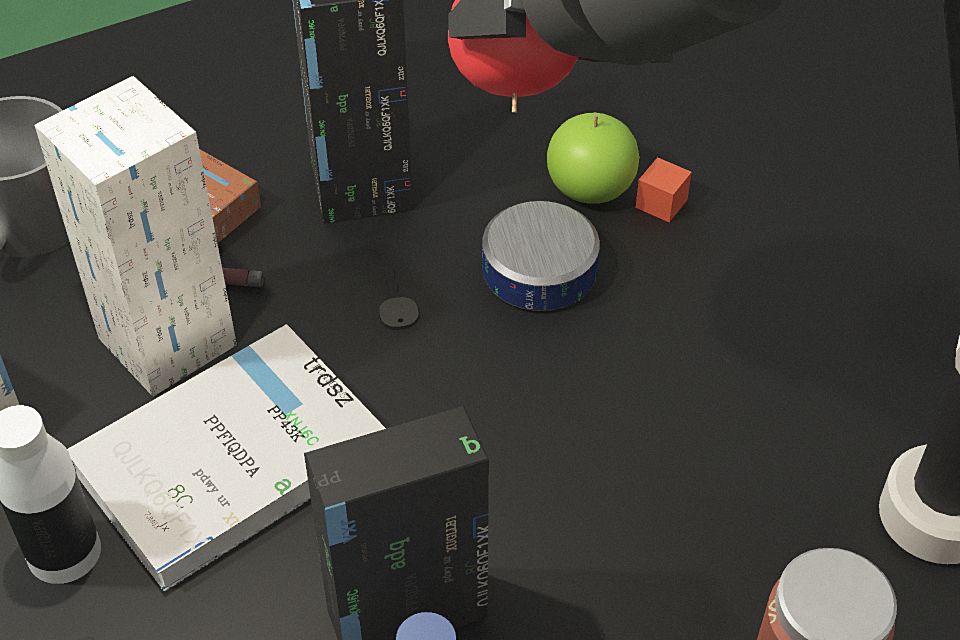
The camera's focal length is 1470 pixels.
Of the box seen at (140, 231) and the key seen at (397, 306), the lower depth value goes to the box.
Of the surface at (27, 248) and the surface at (323, 625), the more remote from the camera is the surface at (27, 248).
The depth of the book seen at (218, 454) is 95.3 centimetres.
